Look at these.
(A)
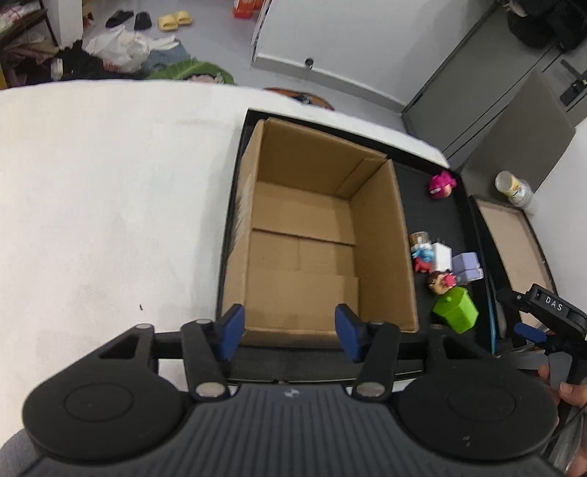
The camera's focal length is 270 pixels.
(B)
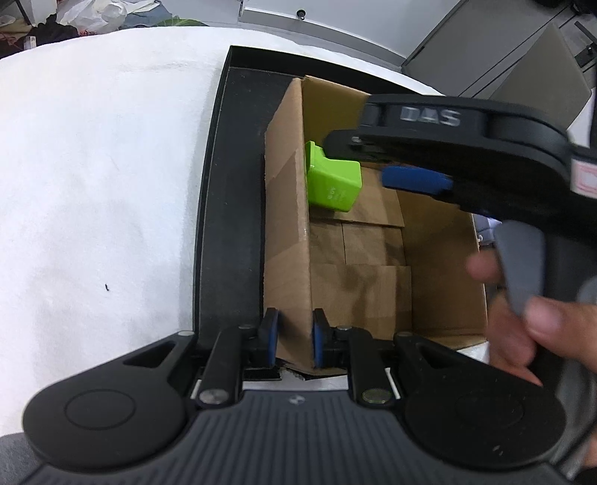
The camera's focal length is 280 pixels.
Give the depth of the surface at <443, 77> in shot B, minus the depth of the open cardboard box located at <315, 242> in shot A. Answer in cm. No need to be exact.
69 cm
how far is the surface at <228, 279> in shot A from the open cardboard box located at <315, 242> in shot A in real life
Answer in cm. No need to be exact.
About 13 cm
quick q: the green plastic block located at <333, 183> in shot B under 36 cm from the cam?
Yes
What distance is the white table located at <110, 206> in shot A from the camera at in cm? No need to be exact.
About 26 cm
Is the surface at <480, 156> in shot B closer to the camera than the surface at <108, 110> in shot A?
Yes
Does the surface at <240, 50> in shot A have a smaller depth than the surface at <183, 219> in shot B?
No
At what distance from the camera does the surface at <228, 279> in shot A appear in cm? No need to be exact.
About 23 cm
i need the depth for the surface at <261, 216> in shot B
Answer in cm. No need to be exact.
About 24 cm
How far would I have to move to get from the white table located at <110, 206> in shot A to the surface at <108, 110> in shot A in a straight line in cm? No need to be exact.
About 18 cm
